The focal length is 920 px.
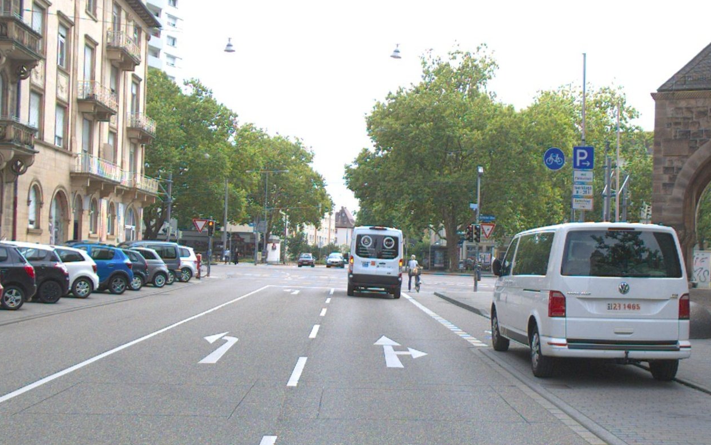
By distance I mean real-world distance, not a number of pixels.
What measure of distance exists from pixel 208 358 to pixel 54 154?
1251 inches

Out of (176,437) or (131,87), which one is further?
(131,87)

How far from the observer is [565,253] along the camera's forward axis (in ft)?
37.5

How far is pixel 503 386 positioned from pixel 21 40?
29.4 metres

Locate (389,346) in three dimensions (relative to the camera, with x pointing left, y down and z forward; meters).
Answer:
(-0.58, 2.00, 15.41)

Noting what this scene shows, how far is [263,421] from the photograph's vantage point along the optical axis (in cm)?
850

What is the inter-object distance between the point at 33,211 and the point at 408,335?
27148 mm

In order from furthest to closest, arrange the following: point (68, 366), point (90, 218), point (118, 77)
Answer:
point (118, 77) > point (90, 218) > point (68, 366)

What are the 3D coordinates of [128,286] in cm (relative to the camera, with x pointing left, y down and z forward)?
(767, 206, 3107)

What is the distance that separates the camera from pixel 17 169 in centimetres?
3671

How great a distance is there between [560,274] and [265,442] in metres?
5.19

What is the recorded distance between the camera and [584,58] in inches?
1182

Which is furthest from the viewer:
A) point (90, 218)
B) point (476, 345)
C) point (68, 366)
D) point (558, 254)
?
point (90, 218)

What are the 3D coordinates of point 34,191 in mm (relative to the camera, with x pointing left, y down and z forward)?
(14021, -1255, 40308)

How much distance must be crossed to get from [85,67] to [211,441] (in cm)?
4329

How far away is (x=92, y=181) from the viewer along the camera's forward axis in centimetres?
4685

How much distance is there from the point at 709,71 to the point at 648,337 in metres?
22.0

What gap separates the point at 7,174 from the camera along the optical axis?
36594 millimetres

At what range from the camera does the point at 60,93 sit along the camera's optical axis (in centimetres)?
4340

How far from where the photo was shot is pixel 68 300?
88.5 feet

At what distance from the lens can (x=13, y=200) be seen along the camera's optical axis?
123 feet

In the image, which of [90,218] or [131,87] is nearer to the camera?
[90,218]

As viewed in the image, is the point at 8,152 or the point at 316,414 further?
the point at 8,152
